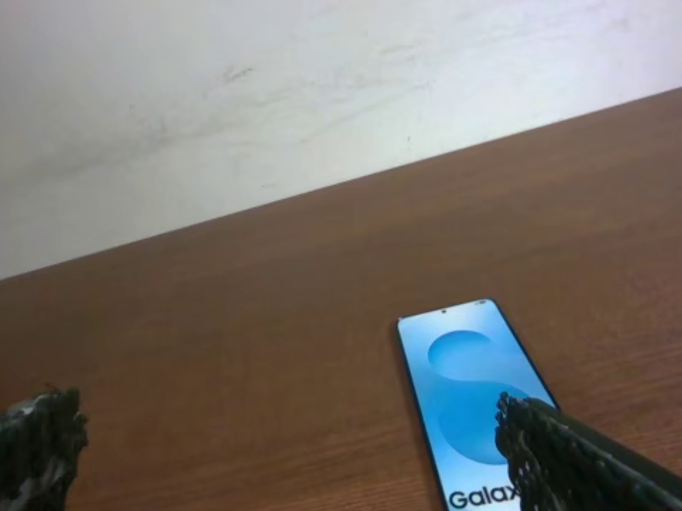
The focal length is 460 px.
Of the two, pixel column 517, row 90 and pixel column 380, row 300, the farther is pixel column 517, row 90.
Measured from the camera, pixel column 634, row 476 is 7 cm away.
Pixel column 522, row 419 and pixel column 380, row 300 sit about 30 cm from each other.
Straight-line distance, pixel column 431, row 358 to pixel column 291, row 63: 39 cm.
